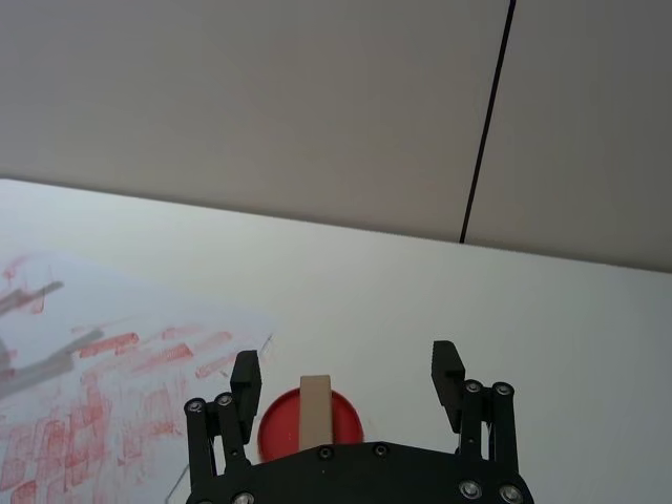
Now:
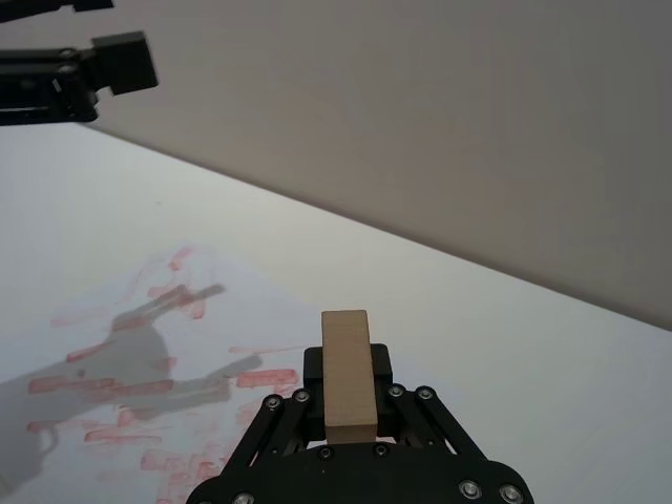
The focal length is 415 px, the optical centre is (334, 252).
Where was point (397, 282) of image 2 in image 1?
[226, 247]
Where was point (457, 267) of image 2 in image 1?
[278, 225]
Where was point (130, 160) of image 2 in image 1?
out of view
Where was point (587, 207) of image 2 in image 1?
[356, 154]
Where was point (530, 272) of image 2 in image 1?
[337, 217]
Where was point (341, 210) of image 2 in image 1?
[176, 198]
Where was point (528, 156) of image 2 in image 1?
[303, 121]
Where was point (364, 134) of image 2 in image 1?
[174, 125]
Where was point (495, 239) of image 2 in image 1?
[303, 196]
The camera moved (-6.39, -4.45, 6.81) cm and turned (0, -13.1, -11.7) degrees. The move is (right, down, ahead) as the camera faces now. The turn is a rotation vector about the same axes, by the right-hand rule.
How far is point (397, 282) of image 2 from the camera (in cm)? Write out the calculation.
In image 1: (226, 247)
Lens distortion: small
With the camera's turn undone = (226, 247) rotated by (0, 13.1, 11.7) degrees = (326, 236)
Parallax in x = 326 - 397 = -71 px
Pixels from centre = 326 - 334 = -8 px
Depth = (focal length × move right - pixels from centre × move ahead) / parallax = (415 × (-6.39) - (-8) × 6.81) / (-71) = (-2651.85 - (-54.48)) / (-71) = -2597.37 / (-71) = 36.6 cm
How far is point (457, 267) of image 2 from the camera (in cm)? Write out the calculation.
In image 1: (278, 225)
Lens distortion: small
With the camera's turn undone = (278, 225) rotated by (0, 13.1, 11.7) degrees = (379, 224)
Parallax in x = 379 - 457 = -78 px
Pixels from centre = 379 - 334 = 45 px
Depth = (focal length × move right - pixels from centre × move ahead) / parallax = (415 × (-6.39) - 45 × 6.81) / (-78) = (-2651.85 - 306.45) / (-78) = -2958.3 / (-78) = 37.9 cm
